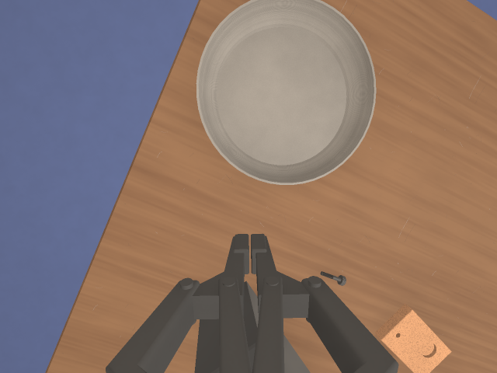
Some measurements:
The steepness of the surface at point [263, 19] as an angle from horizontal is 47 degrees.
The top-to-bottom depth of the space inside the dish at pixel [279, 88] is 0.020 meters.
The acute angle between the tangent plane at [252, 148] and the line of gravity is 90 degrees.
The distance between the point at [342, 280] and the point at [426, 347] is 0.133 meters.
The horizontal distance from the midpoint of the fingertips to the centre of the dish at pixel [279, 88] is 0.103 meters.
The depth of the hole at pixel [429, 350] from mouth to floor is 0.003 meters.
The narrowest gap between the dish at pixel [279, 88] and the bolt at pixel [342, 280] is 0.098 meters.
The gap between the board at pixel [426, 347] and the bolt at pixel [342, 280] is 0.074 meters.
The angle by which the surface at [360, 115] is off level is 56 degrees.
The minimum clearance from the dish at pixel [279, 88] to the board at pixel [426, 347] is 0.178 meters.
